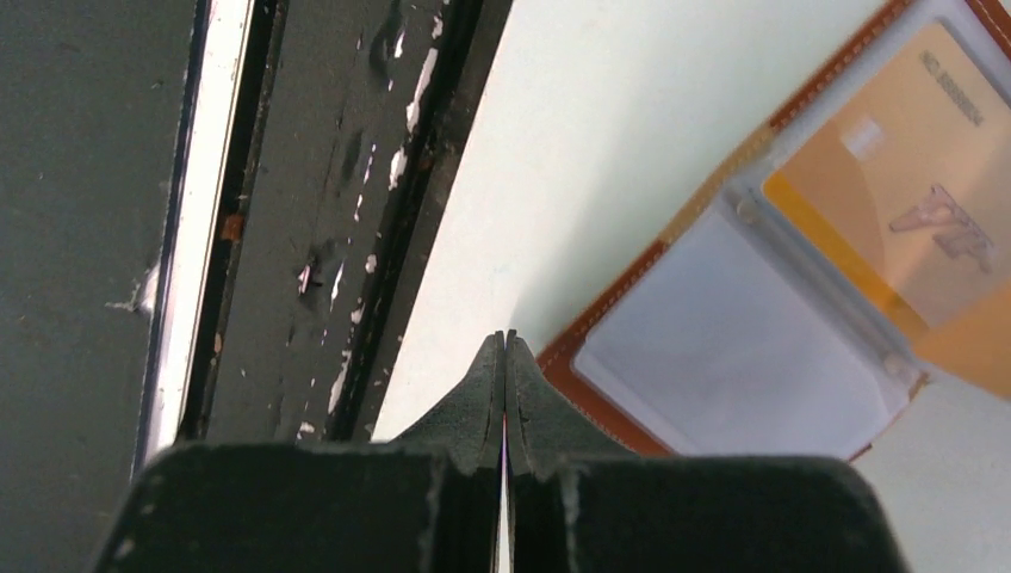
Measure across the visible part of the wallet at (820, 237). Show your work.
Physical span ≈ 9.7 cm
Edges: (734, 151), (960, 377)
Span in pixels = √((960 − 734)² + (377 − 151)²) = 320 px
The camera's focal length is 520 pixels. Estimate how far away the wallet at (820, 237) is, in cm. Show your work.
Distance from the camera = focal length × physical span ÷ span in pixels = 520 × 9.7 ÷ 320 = 15.8 cm
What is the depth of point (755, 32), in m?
0.14
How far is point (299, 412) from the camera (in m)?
0.17
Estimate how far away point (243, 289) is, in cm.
15.9
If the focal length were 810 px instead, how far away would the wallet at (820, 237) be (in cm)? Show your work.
Distance from the camera = focal length × physical span ÷ span in pixels = 810 × 9.7 ÷ 320 = 24.6 cm
